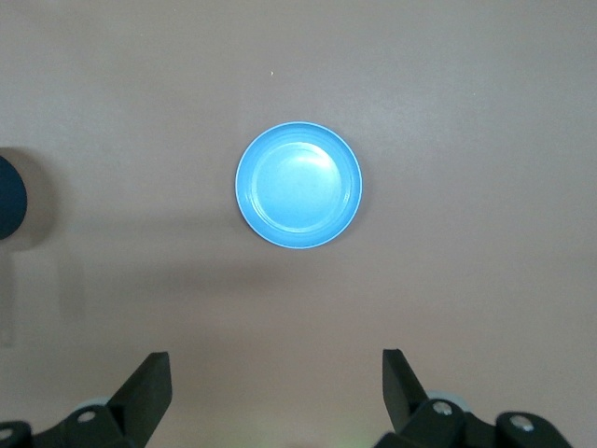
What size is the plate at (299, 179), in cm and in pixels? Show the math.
True size: about 19.6 cm
Opposite edges: (298, 122), (298, 248)
Apparent size = 248 - 122 = 126 px
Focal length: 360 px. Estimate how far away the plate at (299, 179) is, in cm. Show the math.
Distance = focal length * true size / apparent size = 360 * 19.6 / 126 = 56.0 cm
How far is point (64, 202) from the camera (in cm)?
59.6
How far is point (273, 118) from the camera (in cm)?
56.0
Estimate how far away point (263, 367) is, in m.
0.64
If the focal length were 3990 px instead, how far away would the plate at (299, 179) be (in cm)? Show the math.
Distance = focal length * true size / apparent size = 3990 * 19.6 / 126 = 620.7 cm
